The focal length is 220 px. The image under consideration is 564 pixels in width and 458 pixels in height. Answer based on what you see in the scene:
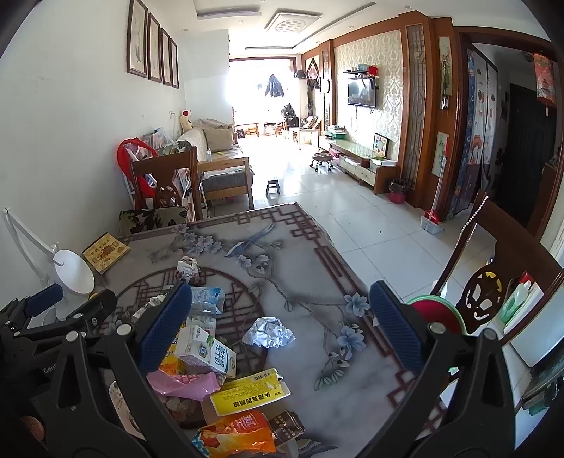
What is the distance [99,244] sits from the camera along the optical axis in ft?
2.050

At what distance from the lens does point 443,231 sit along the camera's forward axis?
1.804 metres

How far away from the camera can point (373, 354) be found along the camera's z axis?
318mm

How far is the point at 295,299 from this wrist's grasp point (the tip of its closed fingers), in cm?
35.1

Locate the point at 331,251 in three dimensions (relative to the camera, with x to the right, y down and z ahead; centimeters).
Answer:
(14.1, 8.4, 58.3)

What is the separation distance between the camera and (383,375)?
0.277 metres

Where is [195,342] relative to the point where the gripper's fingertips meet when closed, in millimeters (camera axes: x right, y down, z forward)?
(-122, 136, 127)

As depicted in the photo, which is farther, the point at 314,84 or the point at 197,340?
the point at 314,84

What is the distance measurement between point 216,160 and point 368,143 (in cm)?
229.2

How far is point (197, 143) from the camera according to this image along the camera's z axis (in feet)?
7.824

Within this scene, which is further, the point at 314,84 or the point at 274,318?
the point at 314,84

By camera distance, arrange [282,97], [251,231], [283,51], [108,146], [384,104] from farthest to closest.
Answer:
[282,97] > [283,51] > [384,104] > [108,146] > [251,231]

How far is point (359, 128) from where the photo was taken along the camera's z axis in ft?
10.273

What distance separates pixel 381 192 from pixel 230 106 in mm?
2837

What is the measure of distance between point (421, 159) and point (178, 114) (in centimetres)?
320.3

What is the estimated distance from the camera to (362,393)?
0.257m

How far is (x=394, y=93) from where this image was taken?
2.139m

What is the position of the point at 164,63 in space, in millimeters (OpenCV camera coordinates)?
(-1327, -1815, 1728)

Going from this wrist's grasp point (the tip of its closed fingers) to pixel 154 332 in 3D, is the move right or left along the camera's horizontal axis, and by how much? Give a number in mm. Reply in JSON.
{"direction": "left", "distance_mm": 55}

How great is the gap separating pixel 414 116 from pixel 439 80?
56.6 centimetres

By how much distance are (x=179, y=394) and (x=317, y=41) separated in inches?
191.27

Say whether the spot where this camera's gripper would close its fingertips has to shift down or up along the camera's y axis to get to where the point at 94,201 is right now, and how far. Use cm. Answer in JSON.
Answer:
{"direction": "up", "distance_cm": 12.6}

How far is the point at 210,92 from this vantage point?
3058 millimetres

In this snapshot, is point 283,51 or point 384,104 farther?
point 283,51

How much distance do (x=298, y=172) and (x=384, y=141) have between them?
1395 mm

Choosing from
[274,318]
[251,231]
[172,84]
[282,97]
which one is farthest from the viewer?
[282,97]

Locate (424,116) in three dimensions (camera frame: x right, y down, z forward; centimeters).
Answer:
(154.8, -111.8, 174.2)
